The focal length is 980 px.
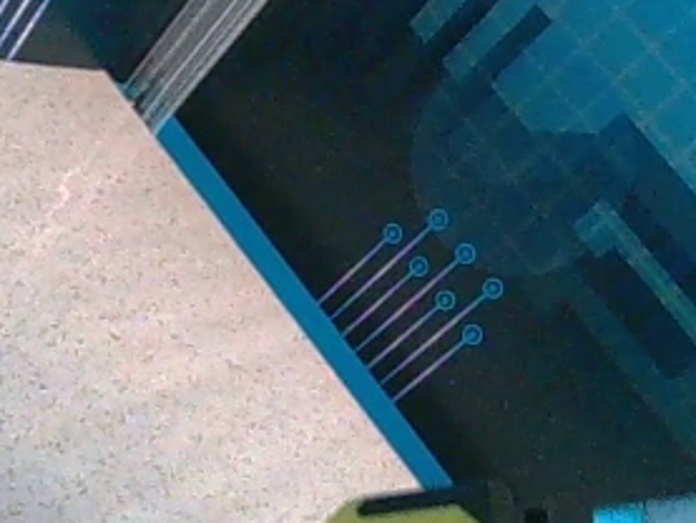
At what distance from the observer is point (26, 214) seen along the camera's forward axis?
655mm

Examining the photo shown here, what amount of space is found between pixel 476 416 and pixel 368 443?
0.361ft

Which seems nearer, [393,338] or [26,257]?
[26,257]

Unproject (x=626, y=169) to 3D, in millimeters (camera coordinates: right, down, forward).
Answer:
(210, -68, 752)

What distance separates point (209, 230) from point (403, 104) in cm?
19.2

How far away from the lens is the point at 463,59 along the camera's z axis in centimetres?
80.4

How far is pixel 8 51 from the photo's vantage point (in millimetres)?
768

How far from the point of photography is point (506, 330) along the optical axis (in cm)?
80.4

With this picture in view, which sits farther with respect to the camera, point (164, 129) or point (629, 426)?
point (164, 129)

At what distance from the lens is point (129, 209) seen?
0.750 m

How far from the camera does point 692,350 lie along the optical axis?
739 millimetres

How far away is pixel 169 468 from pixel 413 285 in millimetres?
321

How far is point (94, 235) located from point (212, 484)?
20.6 cm

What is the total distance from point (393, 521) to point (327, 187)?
641mm

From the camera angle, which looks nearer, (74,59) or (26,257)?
(26,257)

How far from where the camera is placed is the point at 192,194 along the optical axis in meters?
0.835

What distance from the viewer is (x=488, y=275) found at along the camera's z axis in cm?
80.8

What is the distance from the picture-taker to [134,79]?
0.907 m

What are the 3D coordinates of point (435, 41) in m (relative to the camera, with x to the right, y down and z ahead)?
(0.071, -0.176, 0.813)

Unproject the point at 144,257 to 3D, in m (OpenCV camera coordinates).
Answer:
(-0.150, -0.002, 0.721)

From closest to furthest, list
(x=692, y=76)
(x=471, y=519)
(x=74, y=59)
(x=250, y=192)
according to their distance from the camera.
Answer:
(x=471, y=519), (x=692, y=76), (x=74, y=59), (x=250, y=192)

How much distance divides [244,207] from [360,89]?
156 millimetres

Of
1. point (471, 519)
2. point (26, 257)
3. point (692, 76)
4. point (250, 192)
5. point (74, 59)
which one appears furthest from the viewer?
point (250, 192)
